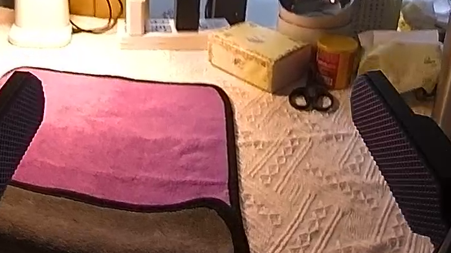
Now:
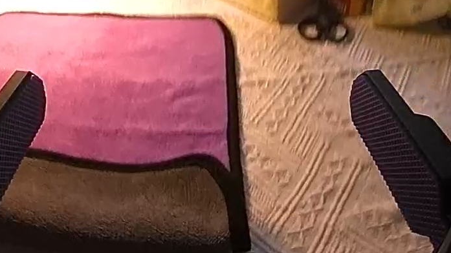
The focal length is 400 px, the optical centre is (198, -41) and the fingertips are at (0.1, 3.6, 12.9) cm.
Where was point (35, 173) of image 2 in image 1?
[63, 210]
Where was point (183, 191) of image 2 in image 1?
[194, 227]
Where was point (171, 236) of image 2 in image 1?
out of view
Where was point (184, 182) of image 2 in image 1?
[194, 221]
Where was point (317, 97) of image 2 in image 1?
[305, 156]
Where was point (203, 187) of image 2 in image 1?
[212, 224]
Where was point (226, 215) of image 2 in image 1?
[232, 245]
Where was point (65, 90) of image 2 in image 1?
[84, 142]
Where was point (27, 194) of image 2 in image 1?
[58, 226]
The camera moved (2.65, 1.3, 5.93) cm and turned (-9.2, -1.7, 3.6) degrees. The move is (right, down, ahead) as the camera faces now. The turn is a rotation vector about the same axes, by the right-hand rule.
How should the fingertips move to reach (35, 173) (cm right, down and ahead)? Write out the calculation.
Same point in image 1: (63, 210)
Lens distortion: too large to triangulate
Depth: about 23.7 cm
Right of the camera: about -11.5 cm
Down from the camera: about 15.3 cm
Offset = (right, down, depth) - fingertips = (-11.5, 15.3, 23.7) - (0.1, 3.6, 12.9) = (-11.6, 11.7, 10.8) cm
Between the fingers? no
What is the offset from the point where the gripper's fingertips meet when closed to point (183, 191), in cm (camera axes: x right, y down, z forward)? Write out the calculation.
Same point in image 1: (194, 227)
Lens distortion: too large to triangulate
Depth: about 22.7 cm
Right of the camera: about -1.0 cm
Down from the camera: about 15.0 cm
Offset = (right, down, depth) - fingertips = (-1.0, 15.0, 22.7) - (0.1, 3.6, 12.9) = (-1.1, 11.4, 9.8) cm
Between the fingers? no
